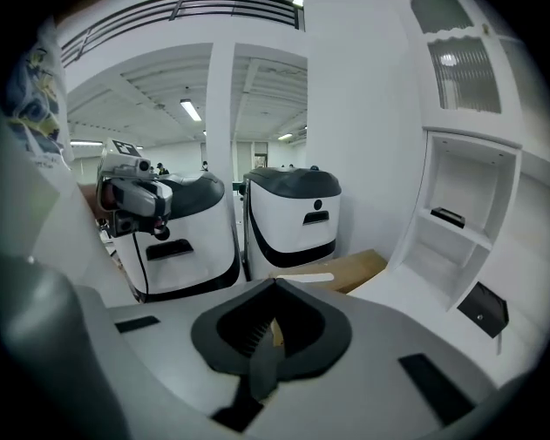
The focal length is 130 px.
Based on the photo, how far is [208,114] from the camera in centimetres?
83.1

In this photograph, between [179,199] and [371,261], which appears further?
[371,261]

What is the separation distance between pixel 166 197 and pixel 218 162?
102.8 centimetres

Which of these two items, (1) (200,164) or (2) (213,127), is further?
(1) (200,164)

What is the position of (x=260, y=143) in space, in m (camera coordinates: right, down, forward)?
(-0.552, -2.836, 4.453)

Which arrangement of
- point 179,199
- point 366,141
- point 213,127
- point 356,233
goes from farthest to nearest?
point 213,127, point 356,233, point 366,141, point 179,199

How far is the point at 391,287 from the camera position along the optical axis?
31.4cm

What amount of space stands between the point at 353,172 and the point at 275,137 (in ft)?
14.78

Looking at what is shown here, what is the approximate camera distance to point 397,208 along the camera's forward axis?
0.50 metres

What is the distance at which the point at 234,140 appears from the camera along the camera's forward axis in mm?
4278

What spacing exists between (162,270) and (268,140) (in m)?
5.14

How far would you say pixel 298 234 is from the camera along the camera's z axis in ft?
2.08

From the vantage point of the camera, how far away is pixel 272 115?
284.6cm

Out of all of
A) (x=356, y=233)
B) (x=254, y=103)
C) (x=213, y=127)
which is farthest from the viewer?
(x=254, y=103)

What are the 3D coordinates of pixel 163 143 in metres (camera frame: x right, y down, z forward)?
(-4.072, -2.788, 3.552)

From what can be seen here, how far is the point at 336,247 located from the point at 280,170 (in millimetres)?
761

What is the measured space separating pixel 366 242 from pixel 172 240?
3.213 feet

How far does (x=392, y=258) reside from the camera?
0.38 meters

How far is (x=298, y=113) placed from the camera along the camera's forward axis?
2702mm

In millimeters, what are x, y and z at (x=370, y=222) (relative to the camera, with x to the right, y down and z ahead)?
(572, 16, 685)

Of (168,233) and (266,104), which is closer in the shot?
(168,233)

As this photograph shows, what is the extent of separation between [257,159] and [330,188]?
15.076 ft

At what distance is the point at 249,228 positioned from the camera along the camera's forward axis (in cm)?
79.1
